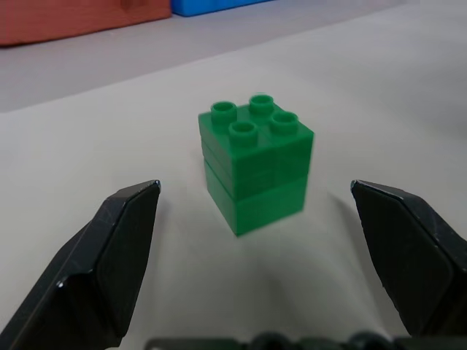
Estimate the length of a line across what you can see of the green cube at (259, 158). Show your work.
True span ~ 4.6 cm
Edge pixels: (249, 100), (271, 221)
Apparent span = sqrt((271 - 249)**2 + (221 - 100)**2) = 123 px
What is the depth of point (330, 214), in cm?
11.3
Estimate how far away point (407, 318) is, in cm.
7.0
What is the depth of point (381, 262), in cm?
8.3
